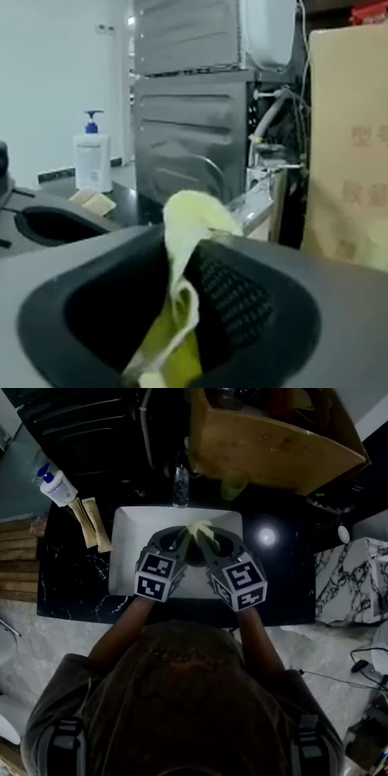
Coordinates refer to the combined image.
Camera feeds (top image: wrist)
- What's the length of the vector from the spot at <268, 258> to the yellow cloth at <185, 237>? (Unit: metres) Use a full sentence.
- The vector from the spot at <268, 258> to the yellow cloth at <185, 237> has a length of 0.037 m.
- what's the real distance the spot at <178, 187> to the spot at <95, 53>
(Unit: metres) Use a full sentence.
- The vector from the spot at <178, 187> to the spot at <95, 53> has a length of 1.925 m.
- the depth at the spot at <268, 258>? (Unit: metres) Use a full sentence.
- The spot at <268, 258> sits 0.082 m from the camera.
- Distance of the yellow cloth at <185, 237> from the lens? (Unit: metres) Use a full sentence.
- The yellow cloth at <185, 237> lies at roughly 0.107 m from the camera.
